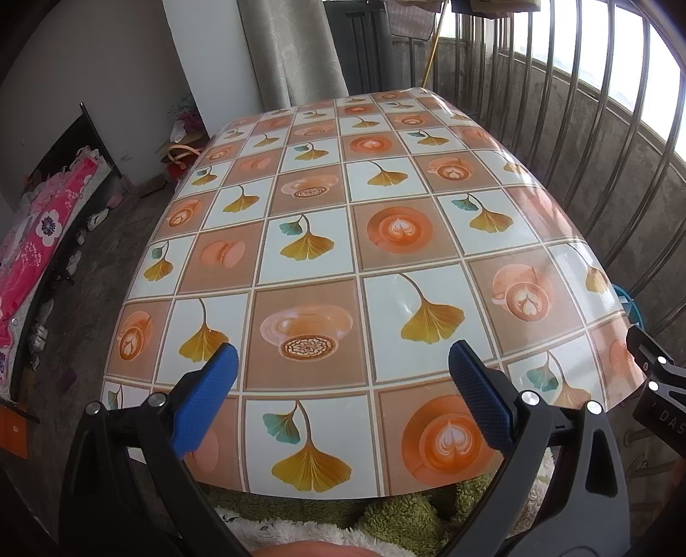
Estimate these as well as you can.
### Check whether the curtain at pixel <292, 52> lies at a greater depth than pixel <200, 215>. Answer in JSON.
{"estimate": true}

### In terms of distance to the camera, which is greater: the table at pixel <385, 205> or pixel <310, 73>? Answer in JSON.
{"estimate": "pixel <310, 73>"}

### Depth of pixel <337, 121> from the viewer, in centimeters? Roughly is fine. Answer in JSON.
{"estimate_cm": 46}

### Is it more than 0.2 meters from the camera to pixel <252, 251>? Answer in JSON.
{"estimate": true}

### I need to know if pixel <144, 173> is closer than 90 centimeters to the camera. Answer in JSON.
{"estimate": false}

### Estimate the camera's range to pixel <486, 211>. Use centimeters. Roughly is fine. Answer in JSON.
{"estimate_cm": 26}

